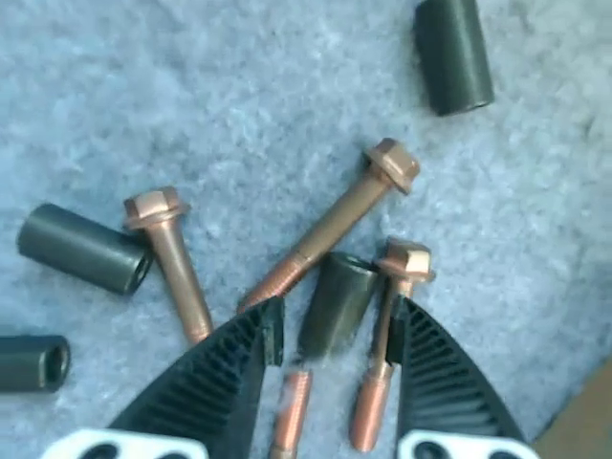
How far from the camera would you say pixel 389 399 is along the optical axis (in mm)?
155

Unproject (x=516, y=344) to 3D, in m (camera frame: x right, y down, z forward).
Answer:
(0.072, 0.041, 0.155)

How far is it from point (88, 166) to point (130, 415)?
0.088 m

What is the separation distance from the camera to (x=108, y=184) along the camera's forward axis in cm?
13.8

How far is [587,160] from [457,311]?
0.069 metres

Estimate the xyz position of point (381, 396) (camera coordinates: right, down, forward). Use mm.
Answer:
(22, 57, 147)

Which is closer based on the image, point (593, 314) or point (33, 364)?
point (33, 364)

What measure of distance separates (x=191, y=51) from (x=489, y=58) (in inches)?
3.80

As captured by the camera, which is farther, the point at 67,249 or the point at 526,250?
the point at 526,250

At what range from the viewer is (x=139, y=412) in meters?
0.080

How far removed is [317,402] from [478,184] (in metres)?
0.094

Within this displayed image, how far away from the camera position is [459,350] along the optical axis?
102mm

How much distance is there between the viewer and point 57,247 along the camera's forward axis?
12.6cm

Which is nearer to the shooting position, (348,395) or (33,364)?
(33,364)

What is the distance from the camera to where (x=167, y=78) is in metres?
0.136

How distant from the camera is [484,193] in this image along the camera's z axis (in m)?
0.148

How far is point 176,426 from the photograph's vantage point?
7.8 centimetres

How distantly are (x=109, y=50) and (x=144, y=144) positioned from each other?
0.030m

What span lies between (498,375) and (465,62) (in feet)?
0.354

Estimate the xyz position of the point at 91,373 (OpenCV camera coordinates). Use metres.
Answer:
(-0.076, 0.048, 0.145)

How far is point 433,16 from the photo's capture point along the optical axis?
0.128 meters
